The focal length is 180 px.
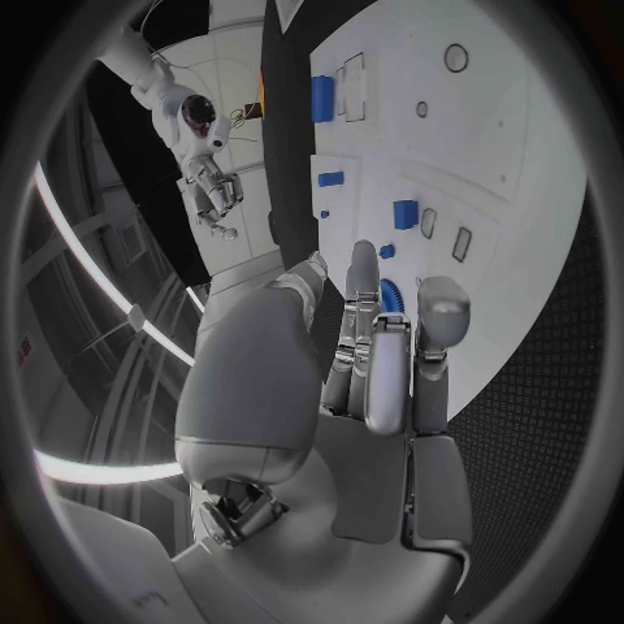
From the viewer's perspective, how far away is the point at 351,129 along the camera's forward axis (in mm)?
188

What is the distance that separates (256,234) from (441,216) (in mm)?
2102

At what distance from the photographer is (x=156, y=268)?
2.876 m

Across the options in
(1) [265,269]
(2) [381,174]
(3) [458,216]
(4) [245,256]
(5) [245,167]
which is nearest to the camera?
(3) [458,216]

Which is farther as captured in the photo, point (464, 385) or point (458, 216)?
point (464, 385)

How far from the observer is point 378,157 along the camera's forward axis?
167 millimetres

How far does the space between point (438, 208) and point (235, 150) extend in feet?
5.541

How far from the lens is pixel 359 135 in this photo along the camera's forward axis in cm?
18.1

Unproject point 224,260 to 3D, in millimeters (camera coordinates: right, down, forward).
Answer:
(-1085, -514, 1934)

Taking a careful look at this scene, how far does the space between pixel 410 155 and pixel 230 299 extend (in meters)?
2.513

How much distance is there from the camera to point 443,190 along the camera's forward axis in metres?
0.112

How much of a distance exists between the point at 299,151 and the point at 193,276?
192.3 cm

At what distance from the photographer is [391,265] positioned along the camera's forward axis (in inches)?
8.14

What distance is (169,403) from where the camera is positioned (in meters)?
2.628

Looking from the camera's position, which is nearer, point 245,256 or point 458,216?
point 458,216

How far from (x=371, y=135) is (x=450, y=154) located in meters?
0.109

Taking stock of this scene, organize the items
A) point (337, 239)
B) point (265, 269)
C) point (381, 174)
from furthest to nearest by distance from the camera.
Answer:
1. point (265, 269)
2. point (337, 239)
3. point (381, 174)

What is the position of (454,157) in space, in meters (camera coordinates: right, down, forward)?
(0.105, -0.094, 0.089)

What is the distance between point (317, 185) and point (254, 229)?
181.2cm

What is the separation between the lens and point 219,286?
8.205 ft

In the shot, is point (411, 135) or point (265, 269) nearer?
point (411, 135)

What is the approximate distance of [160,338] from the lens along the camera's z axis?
172.0 centimetres

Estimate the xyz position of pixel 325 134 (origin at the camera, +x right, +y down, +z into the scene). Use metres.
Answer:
(0.019, -0.247, 0.246)
